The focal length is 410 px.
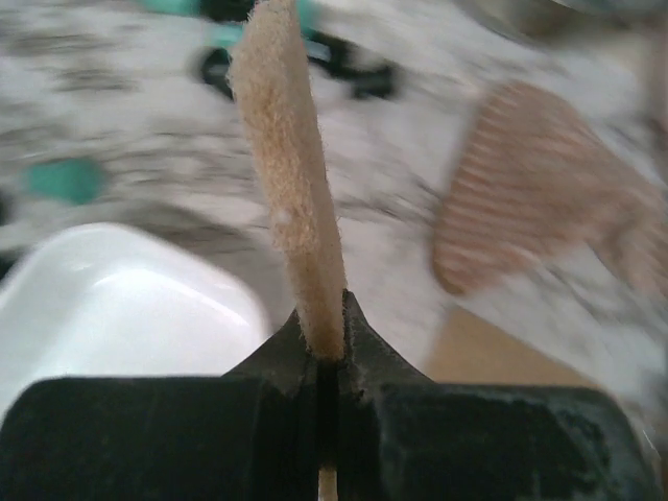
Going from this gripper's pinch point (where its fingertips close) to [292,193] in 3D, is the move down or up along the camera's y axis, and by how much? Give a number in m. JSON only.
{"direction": "up", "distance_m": 0.029}

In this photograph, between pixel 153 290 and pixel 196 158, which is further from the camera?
pixel 196 158

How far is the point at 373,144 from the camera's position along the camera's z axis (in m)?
0.36

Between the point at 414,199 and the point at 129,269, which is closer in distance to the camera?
the point at 129,269

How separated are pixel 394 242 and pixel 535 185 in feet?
0.40

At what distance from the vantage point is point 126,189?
0.33 metres

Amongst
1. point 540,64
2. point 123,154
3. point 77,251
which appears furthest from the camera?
point 540,64

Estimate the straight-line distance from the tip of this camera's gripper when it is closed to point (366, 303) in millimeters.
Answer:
179

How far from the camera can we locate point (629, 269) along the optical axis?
312 mm

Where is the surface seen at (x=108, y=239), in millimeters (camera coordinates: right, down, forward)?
(-150, -9, 267)

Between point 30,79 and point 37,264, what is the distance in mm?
205

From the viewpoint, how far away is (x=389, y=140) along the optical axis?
1.197 feet

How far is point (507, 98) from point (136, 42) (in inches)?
13.57

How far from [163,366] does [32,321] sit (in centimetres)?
10.4

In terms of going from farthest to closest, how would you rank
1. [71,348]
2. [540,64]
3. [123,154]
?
[540,64] > [123,154] > [71,348]

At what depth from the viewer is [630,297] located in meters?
0.34

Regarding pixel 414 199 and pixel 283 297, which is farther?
pixel 414 199

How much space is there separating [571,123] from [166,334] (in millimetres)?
373

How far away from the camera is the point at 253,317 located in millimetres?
252

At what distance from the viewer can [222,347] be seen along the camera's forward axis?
30.4 centimetres

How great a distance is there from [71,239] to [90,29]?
236 millimetres

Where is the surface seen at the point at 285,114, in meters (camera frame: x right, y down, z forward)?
(-0.008, -0.023, 0.067)

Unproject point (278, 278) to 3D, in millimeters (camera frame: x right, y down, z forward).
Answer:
(-46, 20, 324)

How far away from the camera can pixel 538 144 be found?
0.34 metres

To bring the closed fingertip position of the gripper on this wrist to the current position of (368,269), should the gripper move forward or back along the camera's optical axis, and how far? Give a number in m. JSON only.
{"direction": "forward", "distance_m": 0.182}

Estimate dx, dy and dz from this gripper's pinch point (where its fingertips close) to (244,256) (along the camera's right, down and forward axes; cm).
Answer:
(-6.7, -1.5, 17.8)

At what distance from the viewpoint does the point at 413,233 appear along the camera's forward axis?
343 mm
